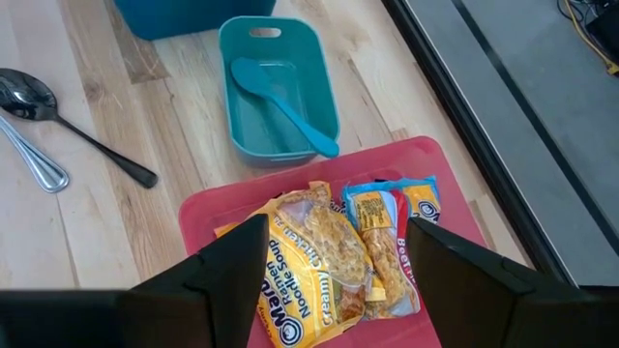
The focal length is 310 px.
Where in the image do you see the red tray, and how far from the camera (in centimeters)? Return JSON.

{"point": [455, 209], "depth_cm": 31.5}

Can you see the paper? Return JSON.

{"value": false}

